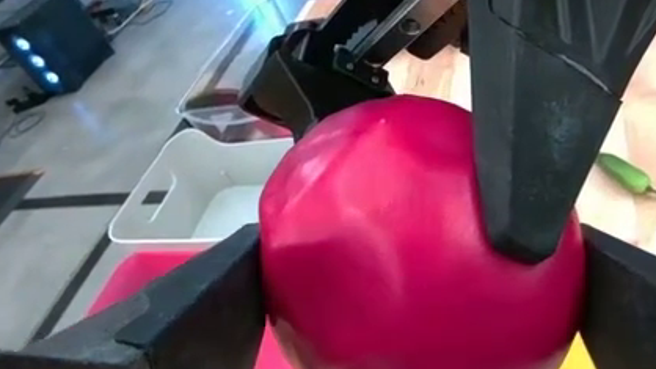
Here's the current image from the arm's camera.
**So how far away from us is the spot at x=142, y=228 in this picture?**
18.3 inches.

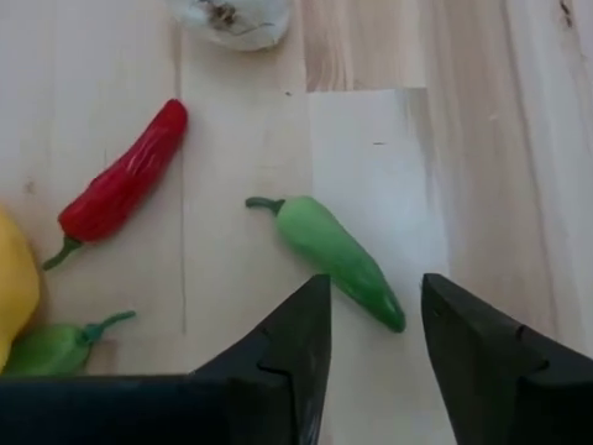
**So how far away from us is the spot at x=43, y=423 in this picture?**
1.5 inches.

